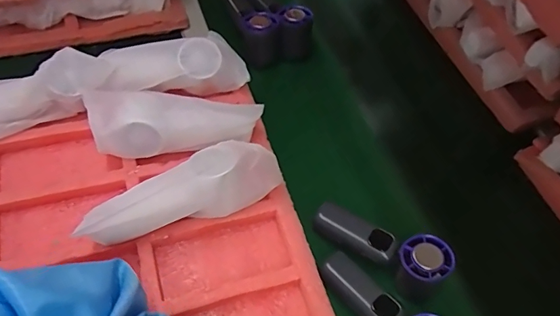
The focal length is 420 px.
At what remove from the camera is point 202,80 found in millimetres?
526

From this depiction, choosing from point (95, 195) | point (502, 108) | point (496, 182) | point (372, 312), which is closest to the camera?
point (372, 312)

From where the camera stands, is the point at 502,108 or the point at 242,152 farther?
the point at 502,108

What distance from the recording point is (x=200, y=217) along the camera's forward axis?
44.3 centimetres

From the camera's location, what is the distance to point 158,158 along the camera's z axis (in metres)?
0.487

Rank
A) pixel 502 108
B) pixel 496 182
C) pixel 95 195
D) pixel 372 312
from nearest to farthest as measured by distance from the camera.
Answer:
pixel 372 312 < pixel 95 195 < pixel 502 108 < pixel 496 182

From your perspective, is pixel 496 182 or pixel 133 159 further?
pixel 496 182

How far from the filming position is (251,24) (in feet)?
2.026

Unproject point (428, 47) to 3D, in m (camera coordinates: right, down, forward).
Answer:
(0.300, -0.222, 0.898)

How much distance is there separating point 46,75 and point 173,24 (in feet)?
0.718

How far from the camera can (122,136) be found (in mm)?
452

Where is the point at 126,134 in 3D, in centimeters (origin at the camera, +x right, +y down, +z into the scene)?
(-16.8, -2.4, 45.2)

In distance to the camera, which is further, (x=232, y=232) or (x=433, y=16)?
(x=433, y=16)

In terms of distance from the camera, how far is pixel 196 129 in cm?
47.6

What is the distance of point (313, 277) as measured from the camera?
42.1 centimetres

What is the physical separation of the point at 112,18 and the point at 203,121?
0.942ft

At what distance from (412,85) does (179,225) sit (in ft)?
2.164

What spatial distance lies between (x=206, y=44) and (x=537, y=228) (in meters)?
0.574

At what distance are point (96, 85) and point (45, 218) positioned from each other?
0.166 metres

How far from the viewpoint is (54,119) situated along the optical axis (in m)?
0.503

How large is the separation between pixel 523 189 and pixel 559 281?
0.149 meters

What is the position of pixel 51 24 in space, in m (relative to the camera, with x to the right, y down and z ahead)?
(-0.341, -0.196, 0.626)

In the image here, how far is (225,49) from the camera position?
55.4 centimetres
